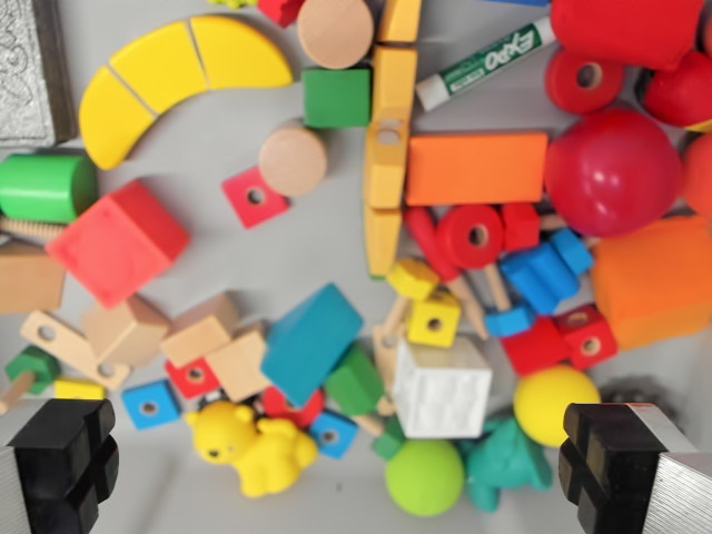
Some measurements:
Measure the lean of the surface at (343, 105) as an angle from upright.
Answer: 81°
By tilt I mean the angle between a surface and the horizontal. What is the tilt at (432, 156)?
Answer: 1°
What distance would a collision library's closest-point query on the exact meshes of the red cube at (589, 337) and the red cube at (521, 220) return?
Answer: 7.0 centimeters
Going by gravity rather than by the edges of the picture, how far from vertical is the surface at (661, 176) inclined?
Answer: 64°
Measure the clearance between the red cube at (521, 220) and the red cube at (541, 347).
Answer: 5.8 centimeters
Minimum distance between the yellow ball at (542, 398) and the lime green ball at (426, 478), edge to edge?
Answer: 5.1 centimeters
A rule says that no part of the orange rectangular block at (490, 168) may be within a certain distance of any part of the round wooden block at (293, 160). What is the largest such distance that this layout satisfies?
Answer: 5.5 centimeters
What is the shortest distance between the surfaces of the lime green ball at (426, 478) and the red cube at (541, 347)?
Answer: 7.6 centimeters
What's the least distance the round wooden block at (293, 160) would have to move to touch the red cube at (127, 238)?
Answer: 7.5 centimeters
